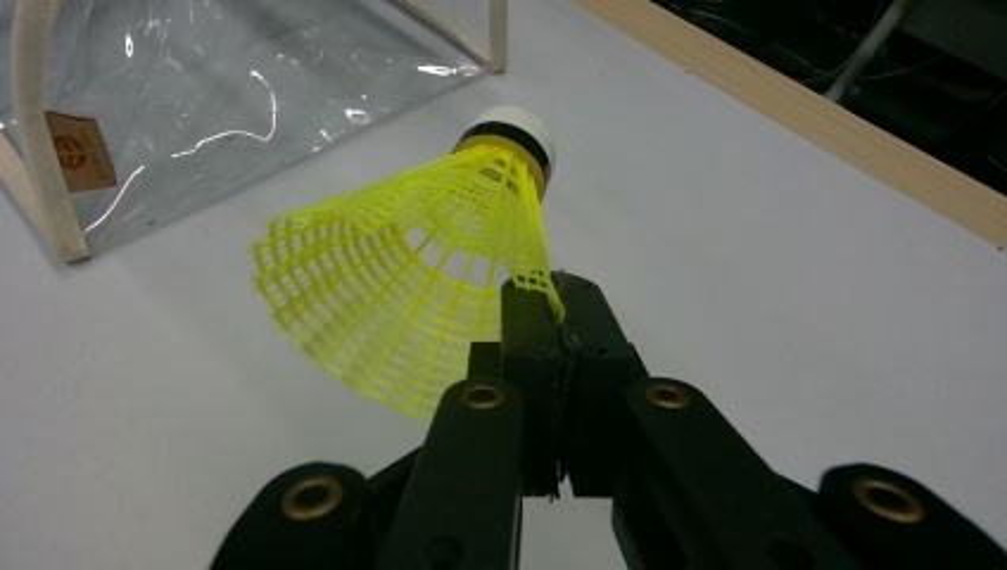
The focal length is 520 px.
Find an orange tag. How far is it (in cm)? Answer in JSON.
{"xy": [79, 141], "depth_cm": 20.5}
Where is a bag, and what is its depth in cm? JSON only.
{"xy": [172, 96], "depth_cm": 27.9}
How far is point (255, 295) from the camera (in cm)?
21.5
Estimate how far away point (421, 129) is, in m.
0.284
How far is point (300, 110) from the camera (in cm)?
28.3
